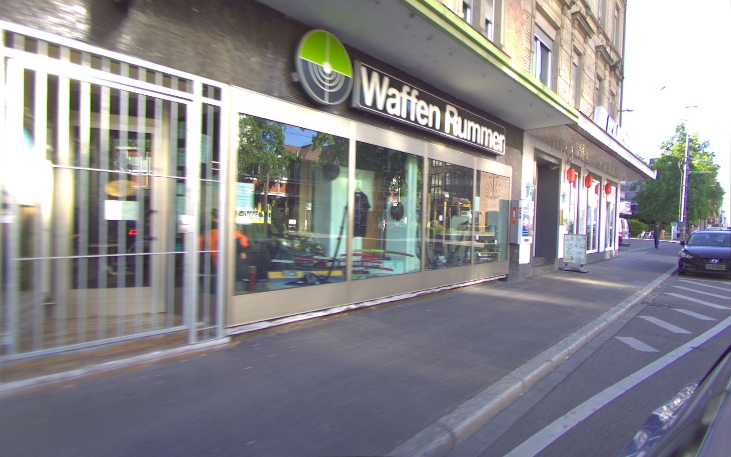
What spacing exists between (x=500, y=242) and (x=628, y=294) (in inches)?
108

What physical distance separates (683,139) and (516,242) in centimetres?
5576

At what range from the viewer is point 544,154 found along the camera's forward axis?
10.5 meters

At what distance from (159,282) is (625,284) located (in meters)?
9.97

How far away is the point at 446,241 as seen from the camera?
8710 millimetres

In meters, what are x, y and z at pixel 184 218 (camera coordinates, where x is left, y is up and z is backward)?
(1.67, 0.05, -3.59)

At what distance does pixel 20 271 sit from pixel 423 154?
5.40 meters

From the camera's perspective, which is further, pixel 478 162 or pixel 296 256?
pixel 478 162

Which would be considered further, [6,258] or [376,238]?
[376,238]

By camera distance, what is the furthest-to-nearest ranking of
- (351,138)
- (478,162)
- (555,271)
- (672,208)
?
(672,208) > (555,271) > (478,162) > (351,138)

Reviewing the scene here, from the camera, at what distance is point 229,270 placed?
401 centimetres

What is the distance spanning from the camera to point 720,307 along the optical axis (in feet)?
23.1

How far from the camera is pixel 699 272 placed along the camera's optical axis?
12.6m

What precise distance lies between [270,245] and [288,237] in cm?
33

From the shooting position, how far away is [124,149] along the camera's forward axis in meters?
3.33

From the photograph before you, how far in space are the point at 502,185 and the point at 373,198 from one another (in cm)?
403

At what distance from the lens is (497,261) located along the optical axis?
27.7 feet

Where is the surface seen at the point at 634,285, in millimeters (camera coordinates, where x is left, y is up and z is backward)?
(-6636, -1419, -9141)

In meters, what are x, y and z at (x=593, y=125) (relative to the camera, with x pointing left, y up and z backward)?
(-5.74, 2.34, -9.29)

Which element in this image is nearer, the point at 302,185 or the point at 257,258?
the point at 257,258

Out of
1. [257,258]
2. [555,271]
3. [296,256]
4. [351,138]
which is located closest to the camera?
[351,138]

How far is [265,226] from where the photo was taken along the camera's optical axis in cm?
615

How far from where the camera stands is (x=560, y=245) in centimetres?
1179
